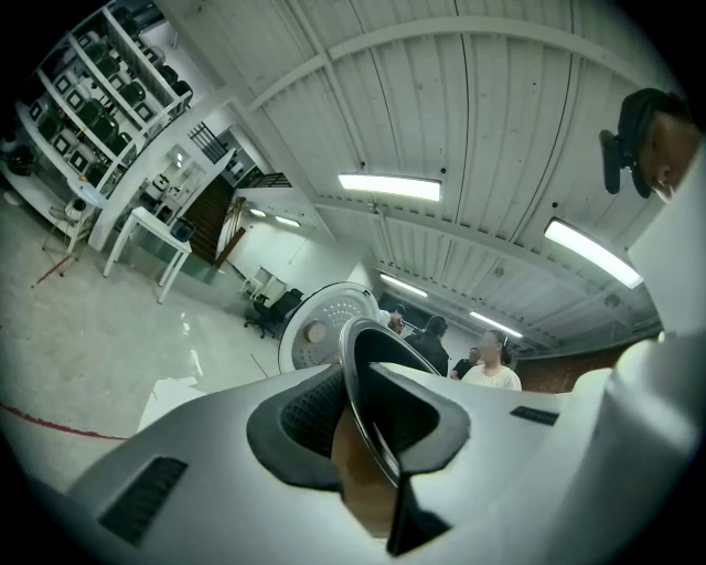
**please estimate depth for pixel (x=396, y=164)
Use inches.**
I'd estimate 65.5 inches.

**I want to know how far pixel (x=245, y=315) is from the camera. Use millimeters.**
2868 millimeters.

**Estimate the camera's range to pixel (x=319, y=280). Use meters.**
Estimated at 3.708 meters.

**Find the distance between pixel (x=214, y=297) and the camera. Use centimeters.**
The depth is 239.2 centimeters.

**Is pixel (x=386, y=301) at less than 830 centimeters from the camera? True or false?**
True

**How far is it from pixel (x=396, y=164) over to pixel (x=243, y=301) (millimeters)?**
That's roughly 3383 millimeters.

